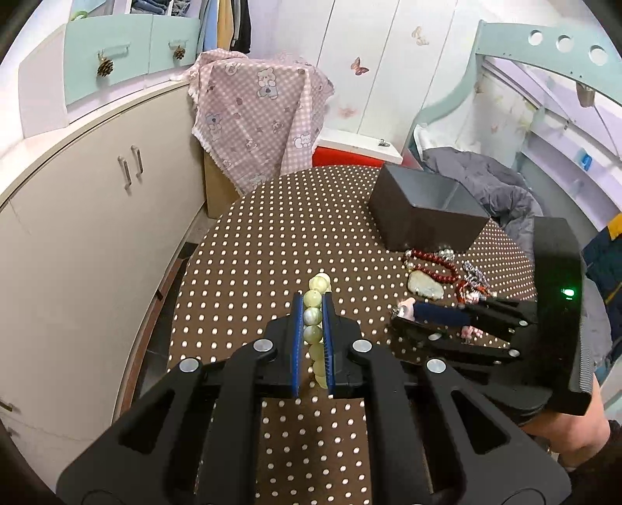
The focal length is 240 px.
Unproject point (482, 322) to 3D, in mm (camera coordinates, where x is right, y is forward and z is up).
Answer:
(142, 155, -69)

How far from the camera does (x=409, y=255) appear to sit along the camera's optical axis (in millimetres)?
260

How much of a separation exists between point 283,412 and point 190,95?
3.270ft

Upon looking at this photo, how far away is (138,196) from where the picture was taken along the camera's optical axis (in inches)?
23.50

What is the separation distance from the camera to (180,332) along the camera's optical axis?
154 millimetres

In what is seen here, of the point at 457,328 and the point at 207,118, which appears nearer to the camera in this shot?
the point at 457,328

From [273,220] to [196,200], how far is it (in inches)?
39.19

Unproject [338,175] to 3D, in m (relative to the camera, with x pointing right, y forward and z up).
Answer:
(0.041, 0.371, 0.104)

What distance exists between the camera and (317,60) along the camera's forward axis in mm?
1221

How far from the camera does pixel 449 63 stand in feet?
3.652

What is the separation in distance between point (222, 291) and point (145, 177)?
2.165 feet

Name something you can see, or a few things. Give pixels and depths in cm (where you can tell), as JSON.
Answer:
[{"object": "pink charm", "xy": [405, 305], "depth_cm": 20.1}, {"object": "pale green bead bracelet", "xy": [313, 316]}, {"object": "pink checked cloth", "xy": [257, 117], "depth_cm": 85.0}, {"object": "dotted brown table", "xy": [272, 233], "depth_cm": 25.0}]

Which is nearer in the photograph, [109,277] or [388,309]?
[388,309]

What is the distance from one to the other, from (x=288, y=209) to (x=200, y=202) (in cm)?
104.4

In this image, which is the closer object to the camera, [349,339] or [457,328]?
[349,339]

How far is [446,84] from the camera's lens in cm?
122.9

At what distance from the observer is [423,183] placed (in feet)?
1.018

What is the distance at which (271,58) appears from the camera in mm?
1190
